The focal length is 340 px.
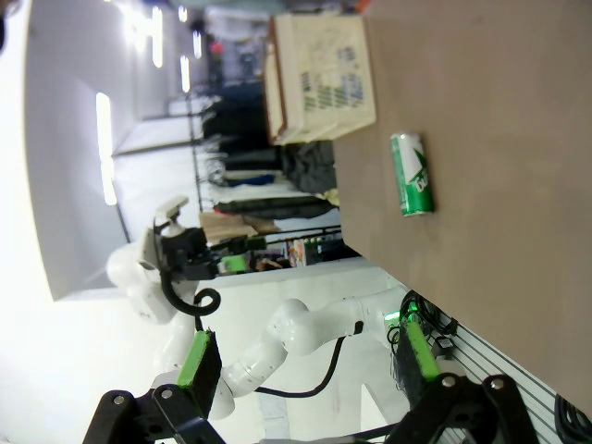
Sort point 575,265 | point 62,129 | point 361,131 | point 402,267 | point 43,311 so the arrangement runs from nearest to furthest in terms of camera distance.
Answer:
point 575,265 → point 402,267 → point 361,131 → point 43,311 → point 62,129

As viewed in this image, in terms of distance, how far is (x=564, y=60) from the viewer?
0.205 m

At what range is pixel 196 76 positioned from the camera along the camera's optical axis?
239.2 centimetres

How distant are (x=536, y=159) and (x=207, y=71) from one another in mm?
2612

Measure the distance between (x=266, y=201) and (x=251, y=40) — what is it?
4.996ft

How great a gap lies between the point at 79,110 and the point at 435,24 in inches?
108.02

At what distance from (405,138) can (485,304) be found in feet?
0.899

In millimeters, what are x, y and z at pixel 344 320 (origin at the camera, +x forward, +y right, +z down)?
(883, 122, 244)

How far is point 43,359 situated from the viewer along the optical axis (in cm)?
154.1

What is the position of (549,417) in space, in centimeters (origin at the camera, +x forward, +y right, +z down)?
(35.0, 37.7, 28.2)

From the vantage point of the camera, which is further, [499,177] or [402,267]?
[402,267]

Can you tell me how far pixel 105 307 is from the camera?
150.2 cm

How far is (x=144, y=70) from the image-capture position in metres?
2.319

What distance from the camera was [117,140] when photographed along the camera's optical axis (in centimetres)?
235.0

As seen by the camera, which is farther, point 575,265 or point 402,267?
point 402,267

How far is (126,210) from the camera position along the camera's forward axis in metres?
2.111

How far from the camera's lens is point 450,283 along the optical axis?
0.471 meters
